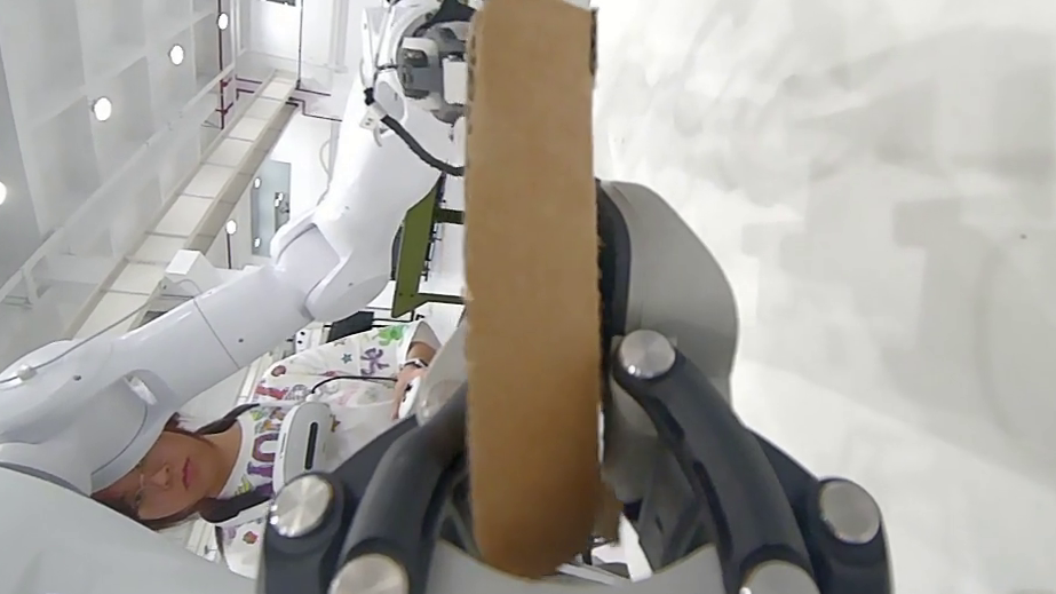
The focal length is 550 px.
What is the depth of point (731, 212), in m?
0.341
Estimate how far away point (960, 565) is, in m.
0.178
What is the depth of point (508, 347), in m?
0.077
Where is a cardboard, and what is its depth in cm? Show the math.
Location: (540, 498)
Opposite edges: (466, 190), (594, 186)
Apparent span = √((594 − 466)² + (190 − 186)²) = 128 px
True span ≈ 1.9 cm
Distance from the camera = focal length × true span / apparent span = 550 × 1.9 / 128 = 8.2 cm
